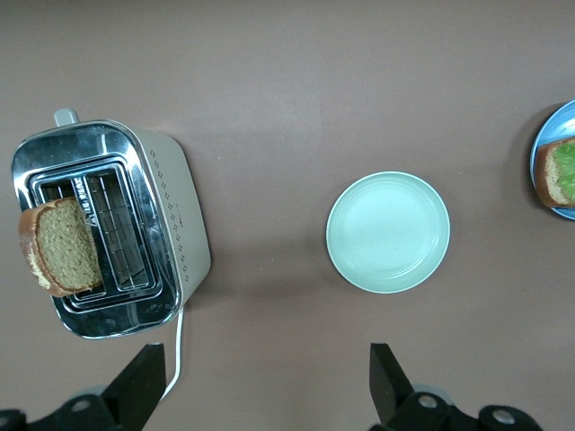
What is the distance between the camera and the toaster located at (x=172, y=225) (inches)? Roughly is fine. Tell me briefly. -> Measured from the camera, the toaster located at (x=172, y=225) is 16 in away.
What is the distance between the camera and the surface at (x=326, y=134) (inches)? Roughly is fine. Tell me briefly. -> Measured from the camera, the surface at (x=326, y=134) is 22 in away.
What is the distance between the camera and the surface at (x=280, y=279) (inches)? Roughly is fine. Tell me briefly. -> Measured from the camera, the surface at (x=280, y=279) is 23 in away.
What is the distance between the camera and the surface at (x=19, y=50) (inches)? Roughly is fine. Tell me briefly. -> Measured from the camera, the surface at (x=19, y=50) is 21 in away.
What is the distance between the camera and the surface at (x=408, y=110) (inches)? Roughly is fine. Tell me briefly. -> Measured from the camera, the surface at (x=408, y=110) is 22 in away.
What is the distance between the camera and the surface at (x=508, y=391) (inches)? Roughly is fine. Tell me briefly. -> Measured from the camera, the surface at (x=508, y=391) is 25 in away.
